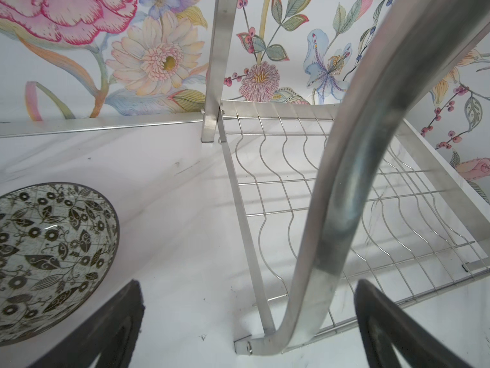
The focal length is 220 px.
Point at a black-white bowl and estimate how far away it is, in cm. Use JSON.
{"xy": [28, 263], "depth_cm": 20.1}
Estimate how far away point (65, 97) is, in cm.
31.5
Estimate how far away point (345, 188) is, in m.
0.075
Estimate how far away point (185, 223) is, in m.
0.272
